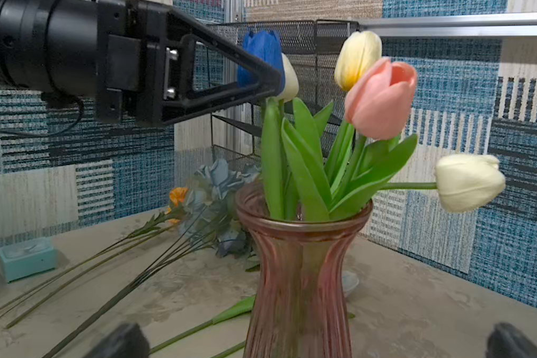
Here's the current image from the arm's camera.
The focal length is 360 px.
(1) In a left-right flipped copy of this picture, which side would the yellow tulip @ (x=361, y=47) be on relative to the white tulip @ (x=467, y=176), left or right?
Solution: right
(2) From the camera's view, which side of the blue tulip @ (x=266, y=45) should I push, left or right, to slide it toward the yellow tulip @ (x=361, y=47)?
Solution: left
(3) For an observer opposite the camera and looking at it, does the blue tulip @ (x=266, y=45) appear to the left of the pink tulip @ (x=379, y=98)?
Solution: no
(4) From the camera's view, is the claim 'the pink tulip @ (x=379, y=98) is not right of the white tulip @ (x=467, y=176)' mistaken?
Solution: no
